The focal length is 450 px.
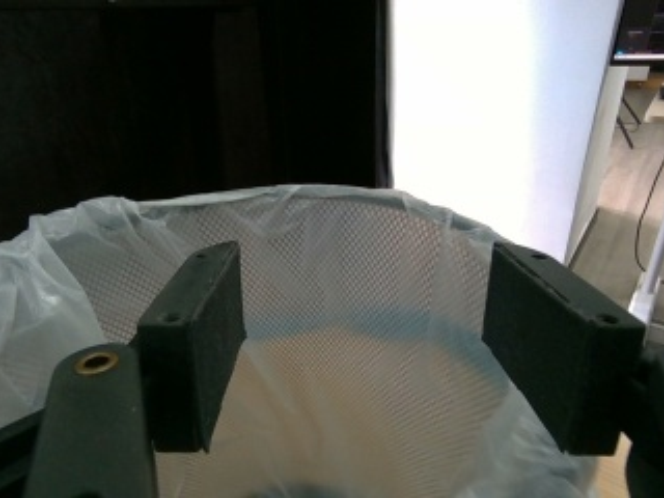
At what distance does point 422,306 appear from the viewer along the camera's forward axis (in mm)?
264

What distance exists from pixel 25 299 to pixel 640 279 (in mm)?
2051

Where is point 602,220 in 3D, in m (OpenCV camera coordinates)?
(1.342, -0.139, 2.247)

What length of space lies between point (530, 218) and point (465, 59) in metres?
0.61

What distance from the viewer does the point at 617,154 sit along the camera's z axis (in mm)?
3131

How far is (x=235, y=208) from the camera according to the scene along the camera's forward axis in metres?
0.27

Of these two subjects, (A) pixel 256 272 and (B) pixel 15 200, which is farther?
(B) pixel 15 200

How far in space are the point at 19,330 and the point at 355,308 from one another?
175 millimetres

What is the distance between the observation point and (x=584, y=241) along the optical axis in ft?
6.80

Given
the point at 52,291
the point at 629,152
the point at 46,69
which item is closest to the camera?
the point at 52,291

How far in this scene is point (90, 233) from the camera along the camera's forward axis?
0.756 ft

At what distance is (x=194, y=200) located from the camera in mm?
265

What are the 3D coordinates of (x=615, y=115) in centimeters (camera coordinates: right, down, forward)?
(116.6, -55.2, 186.4)

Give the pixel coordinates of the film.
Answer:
(343,312)

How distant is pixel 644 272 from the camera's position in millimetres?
1794

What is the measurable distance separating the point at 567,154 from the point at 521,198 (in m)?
0.21

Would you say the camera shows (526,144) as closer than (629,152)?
Yes

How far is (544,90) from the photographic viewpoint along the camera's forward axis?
4.806ft
